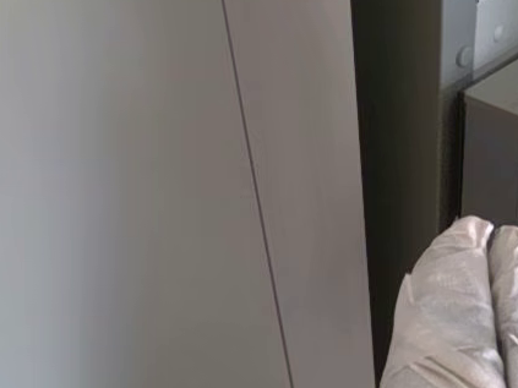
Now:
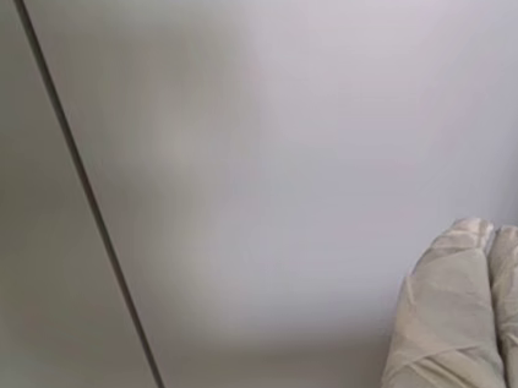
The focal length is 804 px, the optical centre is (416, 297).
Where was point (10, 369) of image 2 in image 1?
out of view
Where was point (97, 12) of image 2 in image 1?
out of view
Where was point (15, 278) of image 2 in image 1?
out of view
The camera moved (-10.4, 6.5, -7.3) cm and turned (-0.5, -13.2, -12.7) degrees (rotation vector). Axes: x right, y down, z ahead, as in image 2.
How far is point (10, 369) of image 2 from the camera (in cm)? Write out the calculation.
Match in image 1: out of view, so can't triangulate
Depth ~ 48.3 cm
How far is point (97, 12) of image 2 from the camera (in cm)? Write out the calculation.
Match in image 1: out of view, so can't triangulate
Depth ~ 34.9 cm
